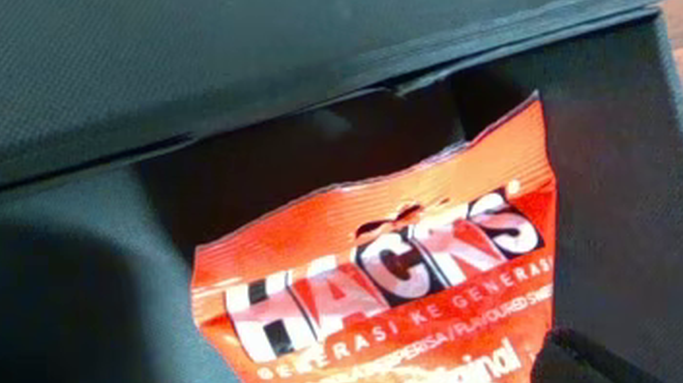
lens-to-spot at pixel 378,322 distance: 0.159 m
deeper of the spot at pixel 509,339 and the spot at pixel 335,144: the spot at pixel 335,144
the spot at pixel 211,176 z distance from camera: 0.182 m
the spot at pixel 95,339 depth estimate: 0.165 m
